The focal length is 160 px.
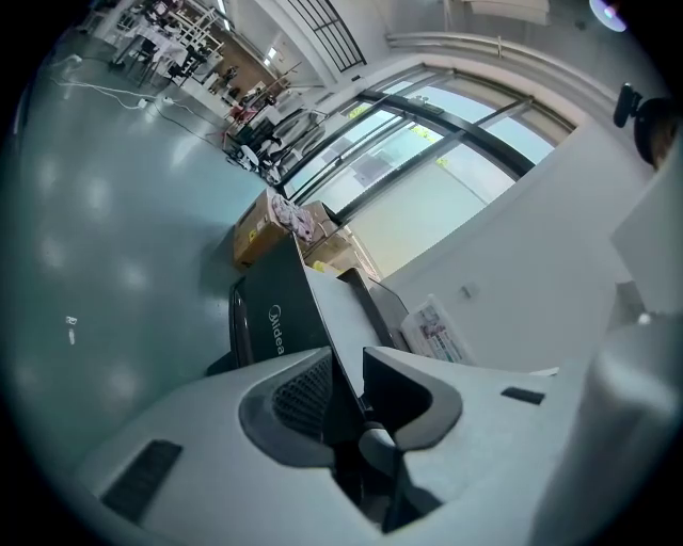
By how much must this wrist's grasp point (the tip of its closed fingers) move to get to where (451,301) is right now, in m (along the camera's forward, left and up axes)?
(0.755, -0.654, -0.141)

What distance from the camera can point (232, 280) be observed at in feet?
3.14

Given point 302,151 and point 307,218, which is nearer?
point 307,218

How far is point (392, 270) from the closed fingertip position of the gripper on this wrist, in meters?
1.33

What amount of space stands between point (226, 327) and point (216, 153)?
2.26 metres

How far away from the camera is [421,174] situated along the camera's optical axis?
4.853 feet

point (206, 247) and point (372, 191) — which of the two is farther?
point (372, 191)

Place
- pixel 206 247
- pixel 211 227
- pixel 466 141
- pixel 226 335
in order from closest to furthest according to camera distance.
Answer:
pixel 226 335 → pixel 206 247 → pixel 211 227 → pixel 466 141

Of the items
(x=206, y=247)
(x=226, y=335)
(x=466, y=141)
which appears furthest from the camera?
(x=466, y=141)

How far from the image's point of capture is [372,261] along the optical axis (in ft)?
4.88

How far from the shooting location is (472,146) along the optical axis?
124.9cm

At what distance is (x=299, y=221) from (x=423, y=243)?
41.18 inches

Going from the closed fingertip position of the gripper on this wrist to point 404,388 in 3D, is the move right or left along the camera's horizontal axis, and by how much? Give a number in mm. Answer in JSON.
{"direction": "right", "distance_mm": 22}

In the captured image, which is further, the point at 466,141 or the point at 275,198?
the point at 466,141

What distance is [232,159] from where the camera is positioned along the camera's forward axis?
1775 millimetres

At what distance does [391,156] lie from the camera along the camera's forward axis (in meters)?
1.68

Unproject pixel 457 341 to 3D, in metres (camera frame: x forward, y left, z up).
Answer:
(0.232, -0.197, -0.126)

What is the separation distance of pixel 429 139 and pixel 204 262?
2581 mm

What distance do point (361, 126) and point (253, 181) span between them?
1908 mm

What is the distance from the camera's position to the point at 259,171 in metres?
2.27

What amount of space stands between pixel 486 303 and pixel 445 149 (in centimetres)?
170.5

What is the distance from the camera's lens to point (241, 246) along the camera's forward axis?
3.344 feet

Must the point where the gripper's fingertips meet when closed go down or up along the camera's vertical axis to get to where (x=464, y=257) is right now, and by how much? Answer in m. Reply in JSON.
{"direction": "up", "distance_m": 0.129}

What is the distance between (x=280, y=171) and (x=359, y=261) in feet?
8.55

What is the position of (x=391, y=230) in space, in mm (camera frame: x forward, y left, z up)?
(1480, -456, 369)

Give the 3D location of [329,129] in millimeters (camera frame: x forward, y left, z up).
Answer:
(2417, 259, 2590)

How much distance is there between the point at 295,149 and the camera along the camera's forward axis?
225.0 cm
